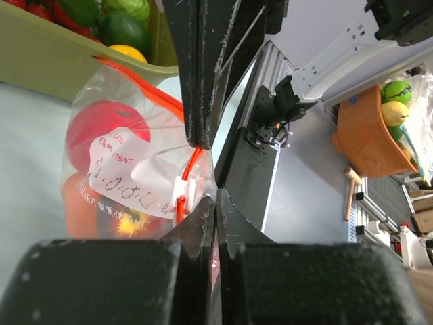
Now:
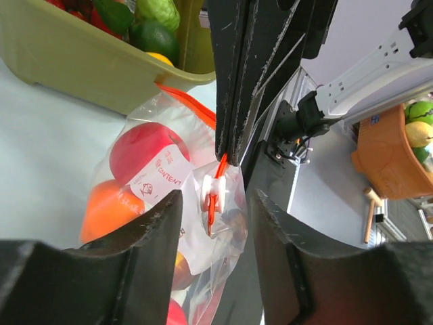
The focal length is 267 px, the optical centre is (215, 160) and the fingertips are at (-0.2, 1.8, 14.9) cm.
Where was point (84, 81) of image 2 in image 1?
[51, 78]
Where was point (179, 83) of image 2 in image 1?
[148, 77]
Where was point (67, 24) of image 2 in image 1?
[21, 20]
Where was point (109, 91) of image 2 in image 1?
[78, 87]
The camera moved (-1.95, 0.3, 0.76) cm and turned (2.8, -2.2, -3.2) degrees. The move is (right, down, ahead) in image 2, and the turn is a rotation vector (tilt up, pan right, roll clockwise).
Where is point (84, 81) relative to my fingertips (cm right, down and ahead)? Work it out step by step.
In image 1: (51, 78)
Lens distortion: small
Corrected for the turn = (51, 78) rotated by (-2.8, 2.2, 3.2) degrees = (71, 85)
Shift in x = 71 − 84 = -13 px
Pixels from centre = 71 − 215 = -144 px
Depth = (focal length × move right − pixels from centre × move ahead) ÷ shift = (267 × (-1.95) − (-144) × 0.76) ÷ (-13) = (-520.65 − (-109.44)) ÷ (-13) = -411.21 ÷ (-13) = 31.6 cm
Right of the camera = (x − centre x) × depth ÷ focal length = (84 − 215) × 31.6 ÷ 267 = -15.5 cm
Down from the camera = (y − centre y) × depth ÷ focal length = (81 − 160) × 31.6 ÷ 267 = -9.3 cm
Offset = (right, down, depth) − fingertips = (-15.5, -9.3, 31.6) − (-0.2, 1.8, 14.9) = (-15.3, -11.1, 16.7) cm
Between the fingers? no
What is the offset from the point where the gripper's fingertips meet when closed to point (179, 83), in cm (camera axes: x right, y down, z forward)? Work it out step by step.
In image 1: (148, 77)
Lens distortion: small
Corrected for the turn = (148, 77) rotated by (-2.8, 2.2, 3.2) degrees = (164, 89)
Shift in x = 164 − 179 = -15 px
Pixels from centre = 164 − 215 = -51 px
Depth = (focal length × move right − pixels from centre × move ahead) ÷ shift = (267 × (-1.95) − (-51) × 0.76) ÷ (-15) = (-520.65 − (-38.76)) ÷ (-15) = -481.89 ÷ (-15) = 32.1 cm
Right of the camera = (x − centre x) × depth ÷ focal length = (179 − 215) × 32.1 ÷ 267 = -4.3 cm
Down from the camera = (y − centre y) × depth ÷ focal length = (83 − 160) × 32.1 ÷ 267 = -9.3 cm
Offset = (right, down, depth) − fingertips = (-4.3, -9.3, 32.1) − (-0.2, 1.8, 14.9) = (-4.1, -11.1, 17.2) cm
Between the fingers? no
